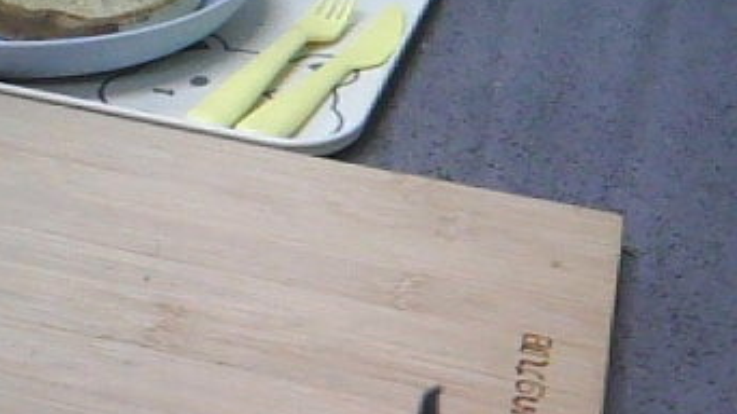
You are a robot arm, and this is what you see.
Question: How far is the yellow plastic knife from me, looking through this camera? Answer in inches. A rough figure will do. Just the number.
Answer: 19

